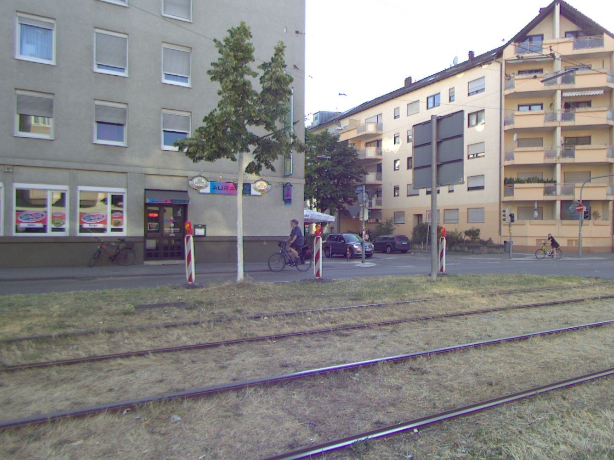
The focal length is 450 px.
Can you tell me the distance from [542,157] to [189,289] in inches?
1288

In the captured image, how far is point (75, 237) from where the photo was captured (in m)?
18.1

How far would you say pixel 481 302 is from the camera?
817 cm

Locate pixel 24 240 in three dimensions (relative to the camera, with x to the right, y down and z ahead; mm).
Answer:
(-10274, 358, 17427)

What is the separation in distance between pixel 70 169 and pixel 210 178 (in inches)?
209

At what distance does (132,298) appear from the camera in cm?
850

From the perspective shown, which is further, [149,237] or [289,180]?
[289,180]

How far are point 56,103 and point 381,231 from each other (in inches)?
1328

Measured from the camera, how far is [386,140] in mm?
50394

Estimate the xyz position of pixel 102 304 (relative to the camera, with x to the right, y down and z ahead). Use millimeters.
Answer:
(-3420, 1203, 7915)

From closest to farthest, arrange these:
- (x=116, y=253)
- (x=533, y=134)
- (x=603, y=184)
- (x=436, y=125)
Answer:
(x=436, y=125), (x=116, y=253), (x=603, y=184), (x=533, y=134)

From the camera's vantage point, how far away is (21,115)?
20793 millimetres

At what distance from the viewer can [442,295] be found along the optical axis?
900 cm

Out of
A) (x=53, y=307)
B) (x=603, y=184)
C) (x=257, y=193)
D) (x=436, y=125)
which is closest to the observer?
(x=53, y=307)

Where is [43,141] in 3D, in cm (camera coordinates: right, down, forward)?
(-971, -317, 1757)

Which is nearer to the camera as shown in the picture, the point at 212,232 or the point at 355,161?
the point at 212,232

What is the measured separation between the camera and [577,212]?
110 feet

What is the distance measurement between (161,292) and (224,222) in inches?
458

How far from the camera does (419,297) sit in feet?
28.8

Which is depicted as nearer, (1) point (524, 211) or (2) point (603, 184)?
(2) point (603, 184)

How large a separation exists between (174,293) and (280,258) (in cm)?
891

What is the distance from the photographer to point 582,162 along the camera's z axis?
34911 mm

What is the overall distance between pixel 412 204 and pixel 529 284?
36.5 m
